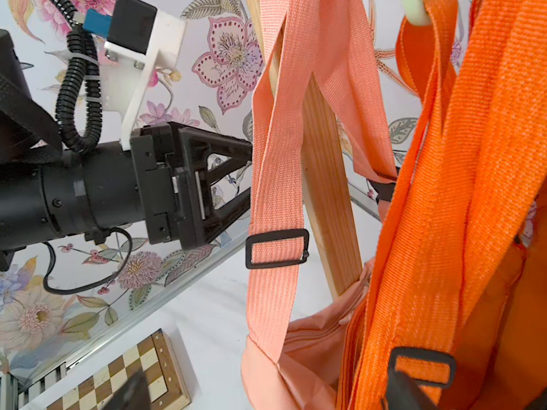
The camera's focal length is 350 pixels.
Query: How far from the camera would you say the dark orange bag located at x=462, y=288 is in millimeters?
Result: 171
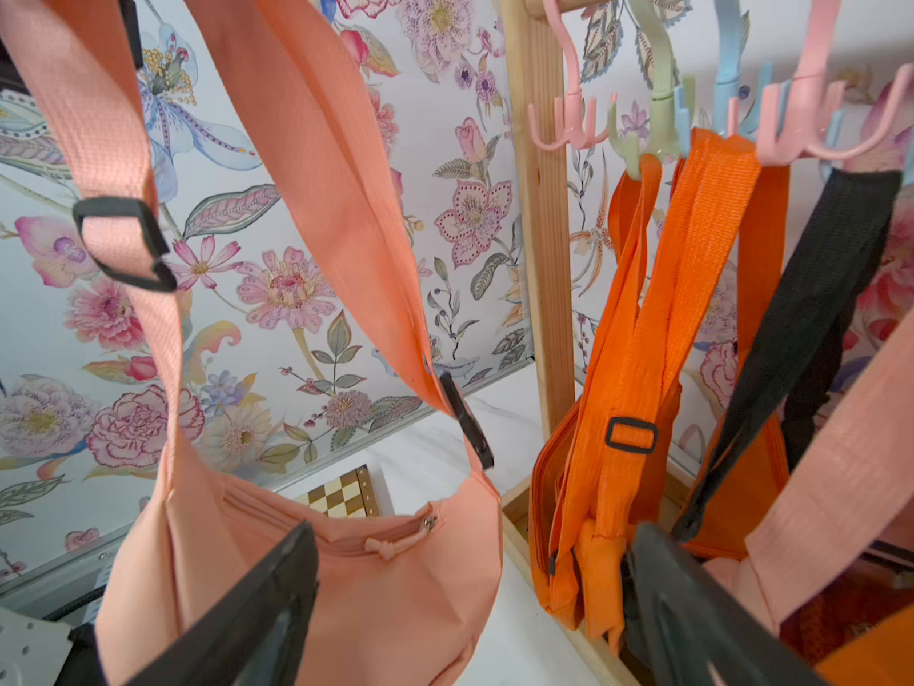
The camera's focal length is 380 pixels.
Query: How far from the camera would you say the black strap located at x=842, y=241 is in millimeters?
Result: 181
